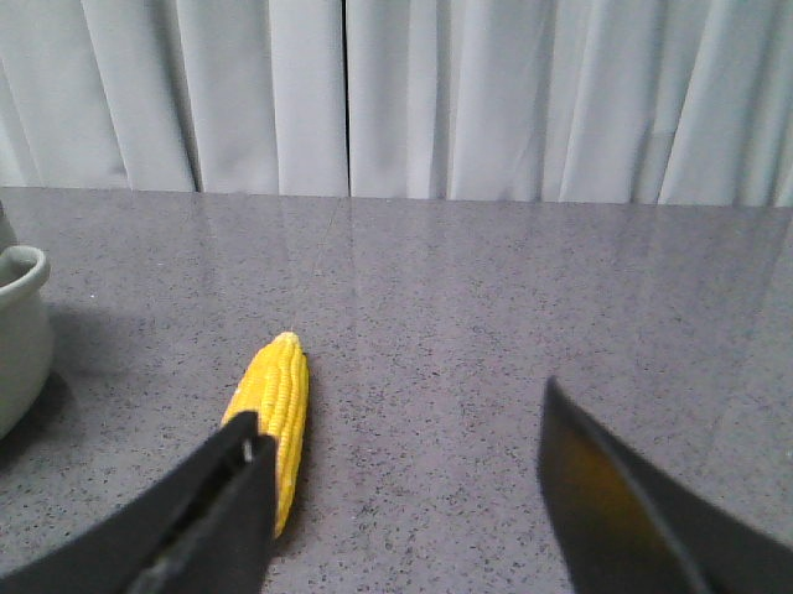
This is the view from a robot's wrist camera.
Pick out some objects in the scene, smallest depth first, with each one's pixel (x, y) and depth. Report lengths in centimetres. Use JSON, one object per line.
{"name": "yellow corn cob", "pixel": [274, 386], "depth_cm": 38.3}
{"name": "white curtain", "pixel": [680, 102], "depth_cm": 71.1}

